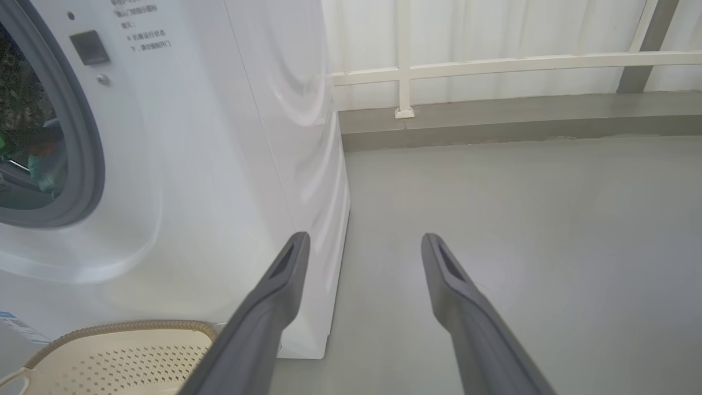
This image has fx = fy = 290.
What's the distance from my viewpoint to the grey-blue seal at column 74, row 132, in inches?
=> 9.9 inches
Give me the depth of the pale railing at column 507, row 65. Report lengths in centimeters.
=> 101.0 centimeters
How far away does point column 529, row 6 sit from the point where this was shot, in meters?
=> 0.934 meters
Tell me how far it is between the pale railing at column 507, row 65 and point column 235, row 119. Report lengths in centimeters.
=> 109.0 centimeters
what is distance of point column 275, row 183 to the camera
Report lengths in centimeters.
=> 29.3 centimeters
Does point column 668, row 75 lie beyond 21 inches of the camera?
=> Yep
